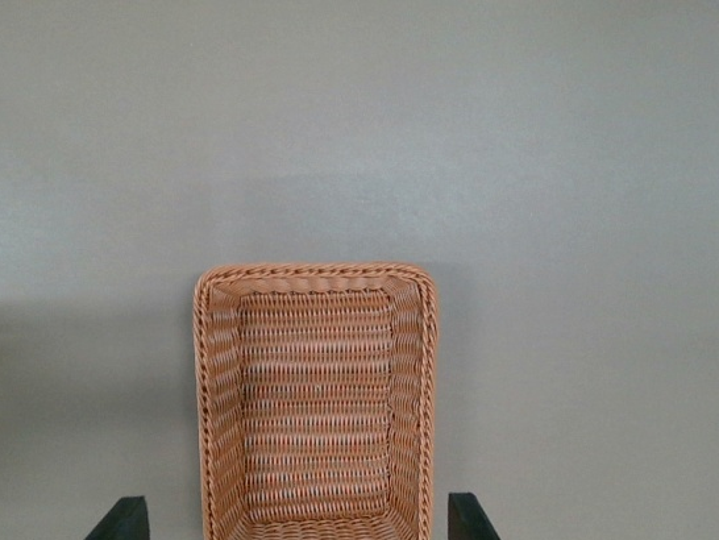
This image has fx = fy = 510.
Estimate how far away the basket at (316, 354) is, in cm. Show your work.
True size: about 23.8 cm
Opposite edges: (200, 420), (432, 420)
Size in the image = 432 - 200 = 232 px
Depth = focal length * true size / size in the image = 510 * 23.8 / 232 = 52.3 cm
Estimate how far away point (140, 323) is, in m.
0.559
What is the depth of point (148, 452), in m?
0.578
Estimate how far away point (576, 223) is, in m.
0.554
